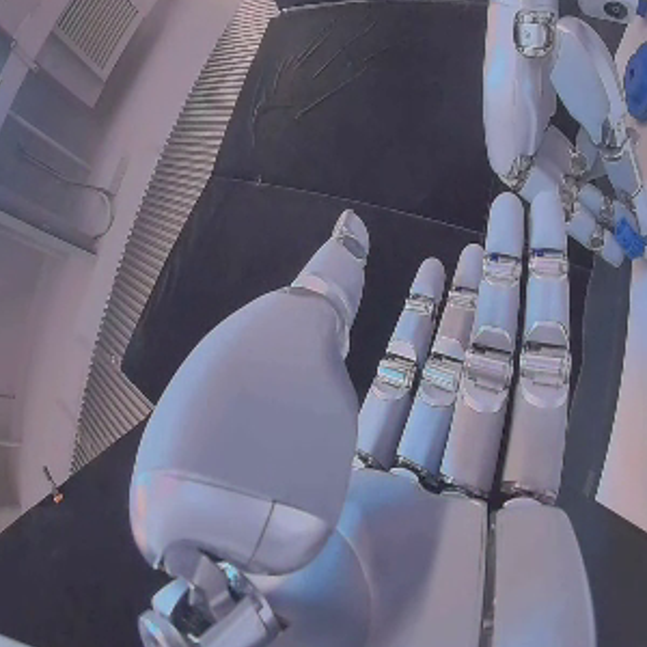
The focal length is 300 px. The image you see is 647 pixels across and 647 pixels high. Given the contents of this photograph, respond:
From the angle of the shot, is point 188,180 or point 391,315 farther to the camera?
point 188,180

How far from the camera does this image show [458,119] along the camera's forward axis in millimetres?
717

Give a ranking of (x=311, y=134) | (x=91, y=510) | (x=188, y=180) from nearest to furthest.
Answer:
(x=91, y=510), (x=311, y=134), (x=188, y=180)

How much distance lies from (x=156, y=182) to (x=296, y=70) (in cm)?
85.8

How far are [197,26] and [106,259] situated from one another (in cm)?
132.8

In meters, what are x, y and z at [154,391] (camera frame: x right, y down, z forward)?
(-0.576, 0.192, 0.900)

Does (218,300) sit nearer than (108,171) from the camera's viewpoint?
Yes

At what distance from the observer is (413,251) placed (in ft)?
2.358

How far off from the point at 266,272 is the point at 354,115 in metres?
0.502

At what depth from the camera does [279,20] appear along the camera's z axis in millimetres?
1117

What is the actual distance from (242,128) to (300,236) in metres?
0.534

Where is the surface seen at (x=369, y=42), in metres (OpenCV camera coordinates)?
(0.170, -0.846, 0.889)

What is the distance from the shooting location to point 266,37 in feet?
3.682

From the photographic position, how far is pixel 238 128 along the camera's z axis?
41.91 inches

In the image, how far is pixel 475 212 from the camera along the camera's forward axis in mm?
664

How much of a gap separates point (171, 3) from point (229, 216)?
170.9 cm

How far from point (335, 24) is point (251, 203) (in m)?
0.733

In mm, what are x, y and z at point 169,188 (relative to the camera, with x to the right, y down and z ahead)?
(-755, -513, 1250)

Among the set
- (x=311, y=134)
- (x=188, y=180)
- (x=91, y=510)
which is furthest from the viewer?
(x=188, y=180)

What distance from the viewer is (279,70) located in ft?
3.392

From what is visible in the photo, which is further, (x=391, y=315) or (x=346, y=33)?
(x=346, y=33)

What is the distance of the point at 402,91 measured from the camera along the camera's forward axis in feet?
2.636

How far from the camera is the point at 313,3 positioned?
3.490ft
